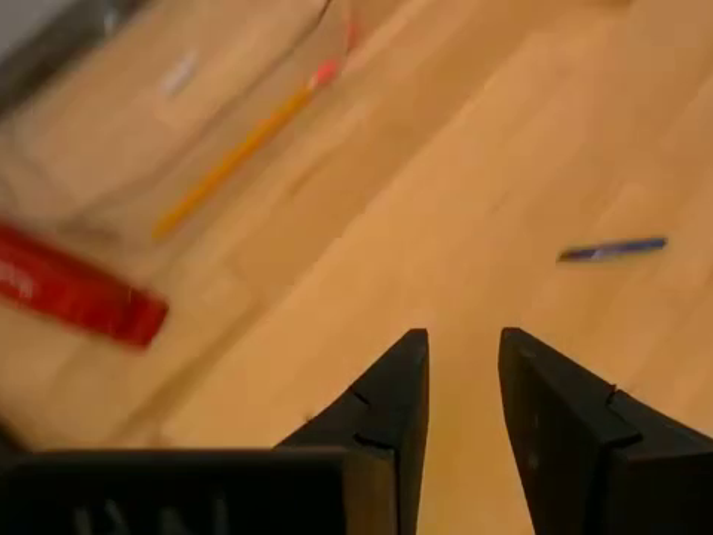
Which way — left or right — should the gripper slide to avoid the flat red bar at 48,283?
Right
The flat red bar at 48,283 stays put; if you carried the pencil at 242,149 there, would you move it right or left across the image?
Left
Quick check: if the gripper pushes 10 centimeters straight ahead, do the fingertips stop short of the flat red bar at 48,283? Return a boolean.
True
To get the pencil at 242,149 to the flat red bar at 48,283, which way does it have to go in the frame: down or up?
Down
Moving the gripper 51 centimeters ahead, are its fingertips carried past the pencil at 242,149? Return a boolean.
True
